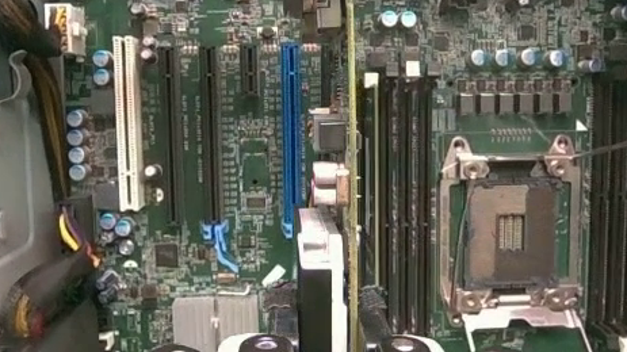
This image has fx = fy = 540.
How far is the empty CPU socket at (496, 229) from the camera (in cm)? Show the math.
Physical span ≈ 7.7 cm
Edges: (440, 229), (580, 229)
Apparent span = 580 - 440 = 140 px
Depth = focal length * physical span / apparent span = 540 * 7.7 / 140 = 29.7 cm
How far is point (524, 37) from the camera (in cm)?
27.6
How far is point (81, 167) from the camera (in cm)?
26.7
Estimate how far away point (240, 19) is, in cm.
27.2
